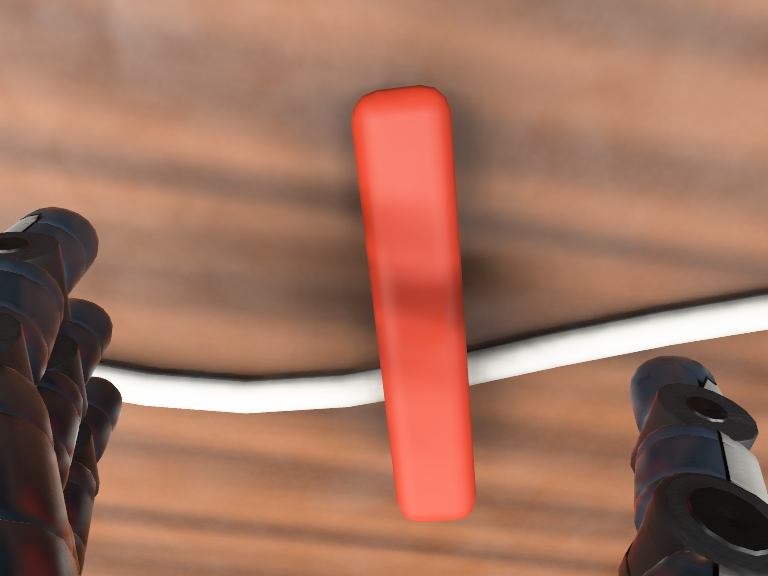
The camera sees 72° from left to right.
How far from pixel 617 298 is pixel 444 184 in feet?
0.356

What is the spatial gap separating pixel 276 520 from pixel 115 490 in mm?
89

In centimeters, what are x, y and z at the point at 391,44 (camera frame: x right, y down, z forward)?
(0.3, -8.9, 19.3)

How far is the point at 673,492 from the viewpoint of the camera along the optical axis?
0.087 meters

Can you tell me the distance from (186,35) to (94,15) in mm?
33

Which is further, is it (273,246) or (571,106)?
(273,246)

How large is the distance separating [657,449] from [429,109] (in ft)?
0.398

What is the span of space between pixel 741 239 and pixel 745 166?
0.032m

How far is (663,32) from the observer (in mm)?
191

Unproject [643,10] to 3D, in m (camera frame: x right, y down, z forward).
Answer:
(0.093, -0.099, 0.188)

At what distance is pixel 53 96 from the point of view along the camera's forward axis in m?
0.201

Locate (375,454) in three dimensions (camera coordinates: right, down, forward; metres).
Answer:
(-0.004, 0.087, 0.277)

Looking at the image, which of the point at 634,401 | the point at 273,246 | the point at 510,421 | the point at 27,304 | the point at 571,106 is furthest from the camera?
the point at 510,421

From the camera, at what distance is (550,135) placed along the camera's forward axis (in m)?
0.207

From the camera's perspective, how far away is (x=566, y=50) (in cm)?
19.4

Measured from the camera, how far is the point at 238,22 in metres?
0.190

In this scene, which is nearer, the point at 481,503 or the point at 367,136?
the point at 367,136

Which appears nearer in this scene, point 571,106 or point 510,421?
point 571,106

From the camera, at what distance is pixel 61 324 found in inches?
4.02

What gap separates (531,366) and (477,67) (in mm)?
127

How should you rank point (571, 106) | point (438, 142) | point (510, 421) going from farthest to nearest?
point (510, 421)
point (571, 106)
point (438, 142)

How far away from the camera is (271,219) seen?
22.2cm

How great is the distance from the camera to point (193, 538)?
0.997 feet
